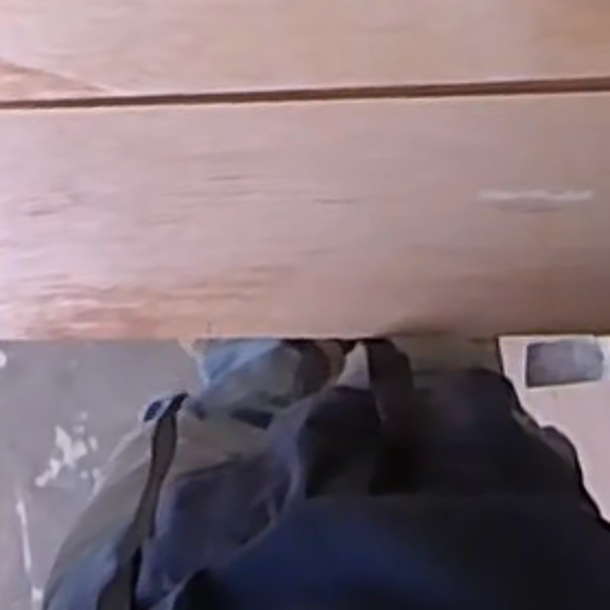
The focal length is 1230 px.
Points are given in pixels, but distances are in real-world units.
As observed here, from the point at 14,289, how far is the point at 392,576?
1.166 ft

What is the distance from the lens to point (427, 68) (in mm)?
685

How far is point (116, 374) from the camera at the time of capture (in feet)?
4.846

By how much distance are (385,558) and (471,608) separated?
50 mm

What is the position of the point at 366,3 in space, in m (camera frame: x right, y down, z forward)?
(0.034, -0.168, 0.675)

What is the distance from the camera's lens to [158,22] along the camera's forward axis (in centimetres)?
68.7

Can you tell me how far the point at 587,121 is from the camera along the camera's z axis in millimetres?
675

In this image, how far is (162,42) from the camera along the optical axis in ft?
2.263

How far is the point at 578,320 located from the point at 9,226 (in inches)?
13.17

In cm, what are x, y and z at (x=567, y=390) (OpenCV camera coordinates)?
(28.8, 9.2, 137.0)

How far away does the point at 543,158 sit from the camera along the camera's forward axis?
686 mm

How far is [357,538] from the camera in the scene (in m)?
0.493

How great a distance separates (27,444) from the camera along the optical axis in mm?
1496

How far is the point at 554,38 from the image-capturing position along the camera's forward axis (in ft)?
2.198

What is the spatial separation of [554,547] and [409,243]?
0.280m

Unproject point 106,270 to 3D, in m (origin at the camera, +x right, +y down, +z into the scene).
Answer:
(-0.116, -0.021, 0.726)

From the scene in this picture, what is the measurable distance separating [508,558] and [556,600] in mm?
33

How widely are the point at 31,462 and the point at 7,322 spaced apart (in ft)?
2.588
